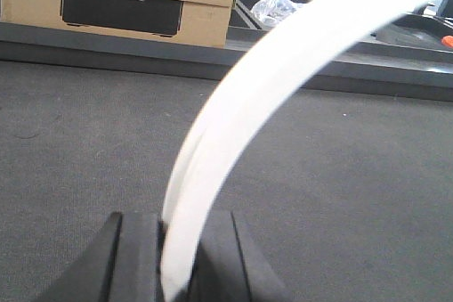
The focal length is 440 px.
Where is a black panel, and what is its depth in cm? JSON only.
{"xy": [121, 5], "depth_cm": 88.4}
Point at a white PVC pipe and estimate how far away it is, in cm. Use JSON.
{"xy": [284, 46], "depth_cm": 8.5}
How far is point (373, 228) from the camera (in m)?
0.627
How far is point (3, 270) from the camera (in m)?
0.461
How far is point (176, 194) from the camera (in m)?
0.093
